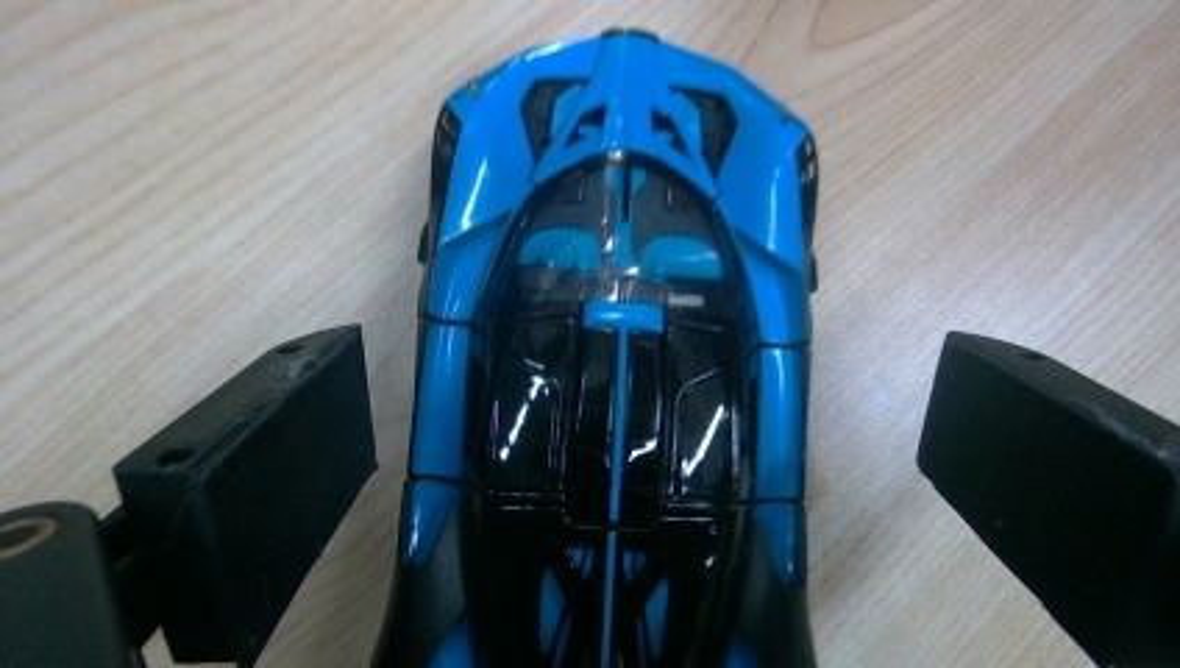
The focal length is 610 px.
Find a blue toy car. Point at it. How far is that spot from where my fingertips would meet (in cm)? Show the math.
Where the fingertips would meet: pixel (641, 374), depth: about 11.4 cm
Blue toy car: pixel (599, 549), depth: about 7.0 cm
Forward = object depth - fingertip depth = 7.0 - 11.4 = -4.4 cm
Right of the fingertips: about -0.8 cm
Down from the fingertips: about 1.7 cm
Total distance = sqrt(forward^2 + right^2 + down^2) = sqrt((-4.4)^2 + (-0.8)^2 + 1.7^2) = 4.8 cm
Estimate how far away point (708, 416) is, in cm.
7.3
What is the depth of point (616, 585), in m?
0.070
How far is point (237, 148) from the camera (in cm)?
12.8
